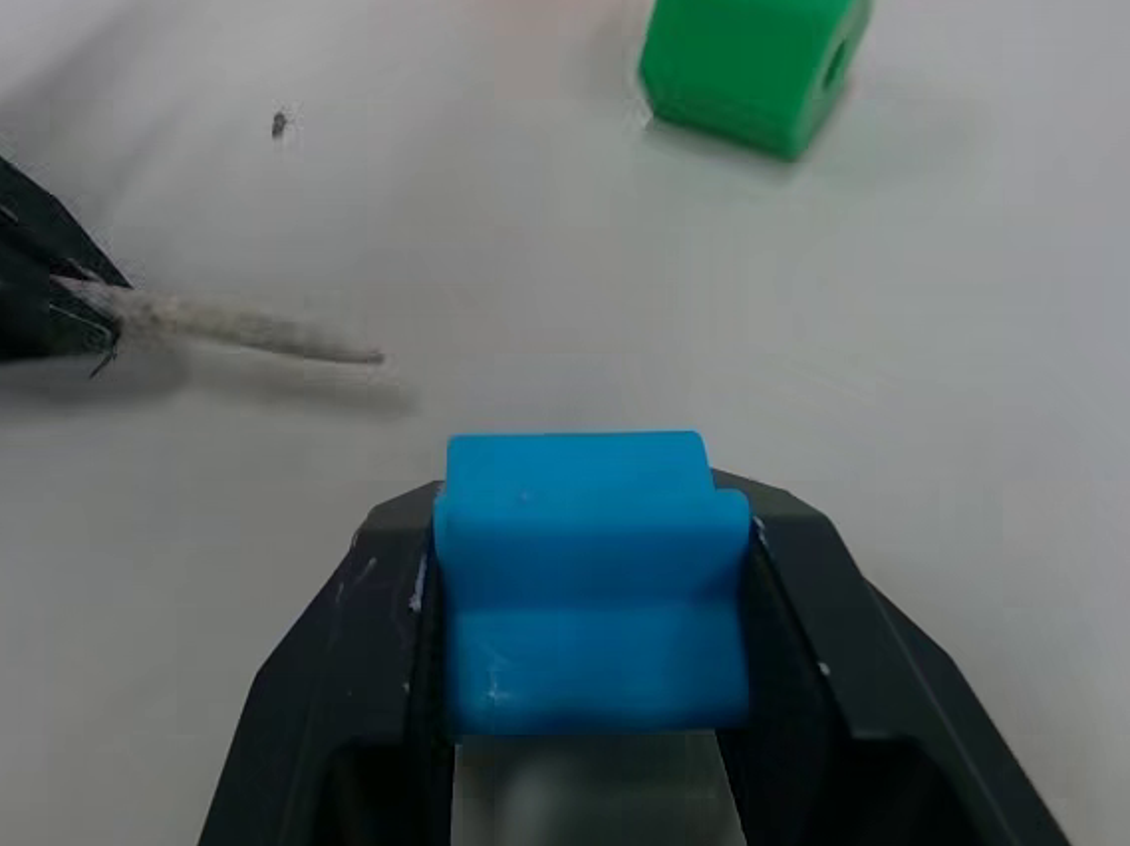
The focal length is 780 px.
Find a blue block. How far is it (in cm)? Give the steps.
Position in the image: (588, 566)
Endpoints: (590, 435), (597, 729)
Apparent span = √((597 − 590)² + (729 − 435)²) = 294 px
True span ≈ 2.9 cm
Distance from the camera = focal length × true span ÷ apparent span = 780 × 2.9 ÷ 294 = 7.7 cm
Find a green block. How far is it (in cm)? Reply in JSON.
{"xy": [751, 52], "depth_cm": 12.8}
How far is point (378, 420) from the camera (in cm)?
12.4
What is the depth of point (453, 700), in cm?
7.3
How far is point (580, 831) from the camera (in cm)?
8.8
